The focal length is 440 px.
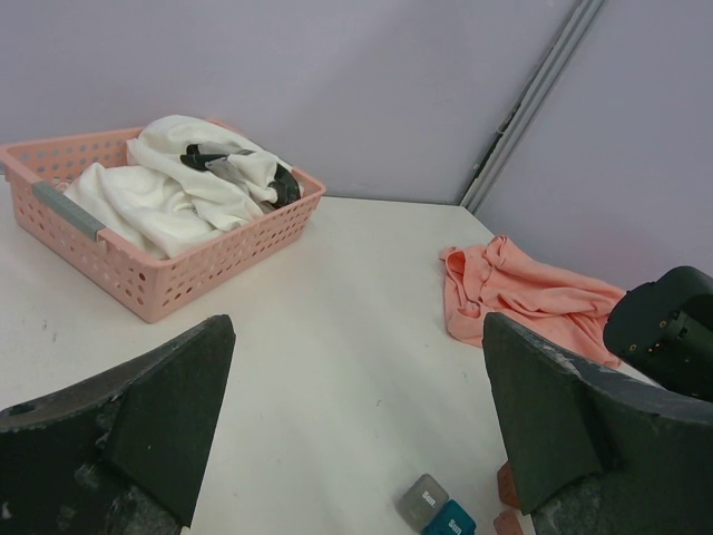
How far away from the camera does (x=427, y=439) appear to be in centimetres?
42.7

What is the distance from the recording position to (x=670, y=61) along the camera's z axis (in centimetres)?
69.8

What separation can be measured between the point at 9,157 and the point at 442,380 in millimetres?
487

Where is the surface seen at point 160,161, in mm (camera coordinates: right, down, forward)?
(-228, -119, 486)

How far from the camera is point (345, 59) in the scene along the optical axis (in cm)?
65.5

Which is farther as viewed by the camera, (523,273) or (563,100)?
(563,100)

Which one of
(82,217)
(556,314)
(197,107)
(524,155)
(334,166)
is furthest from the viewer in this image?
(524,155)

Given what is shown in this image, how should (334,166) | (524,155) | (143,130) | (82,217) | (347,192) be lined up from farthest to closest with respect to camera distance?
1. (524,155)
2. (347,192)
3. (334,166)
4. (143,130)
5. (82,217)

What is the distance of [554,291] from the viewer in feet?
2.21

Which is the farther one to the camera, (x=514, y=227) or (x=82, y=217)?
(x=514, y=227)

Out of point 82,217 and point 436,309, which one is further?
point 436,309

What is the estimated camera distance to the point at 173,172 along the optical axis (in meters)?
0.48

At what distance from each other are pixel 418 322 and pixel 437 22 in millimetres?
479

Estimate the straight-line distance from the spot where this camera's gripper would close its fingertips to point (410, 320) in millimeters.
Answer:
427

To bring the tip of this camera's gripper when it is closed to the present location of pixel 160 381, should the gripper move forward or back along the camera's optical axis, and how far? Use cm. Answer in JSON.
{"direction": "back", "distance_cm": 5.5}

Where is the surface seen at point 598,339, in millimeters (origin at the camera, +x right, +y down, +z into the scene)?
(355, 110, 651)

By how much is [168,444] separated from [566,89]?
0.94m

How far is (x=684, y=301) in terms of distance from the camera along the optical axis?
0.25 meters

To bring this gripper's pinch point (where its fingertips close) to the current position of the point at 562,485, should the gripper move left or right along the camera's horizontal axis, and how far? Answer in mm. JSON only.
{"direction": "right", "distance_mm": 44}

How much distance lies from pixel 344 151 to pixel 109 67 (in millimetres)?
372

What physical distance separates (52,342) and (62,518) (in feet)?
1.18

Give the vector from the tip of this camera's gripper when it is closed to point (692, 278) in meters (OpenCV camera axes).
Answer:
(0.202, -0.012, 0.111)

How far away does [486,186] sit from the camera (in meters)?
0.97

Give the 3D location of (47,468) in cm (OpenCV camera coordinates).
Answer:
(-4.4, 2.8, 6.0)

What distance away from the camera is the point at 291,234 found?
0.58 metres

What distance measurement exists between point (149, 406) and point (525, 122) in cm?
94.7

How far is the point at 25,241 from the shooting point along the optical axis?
426 mm
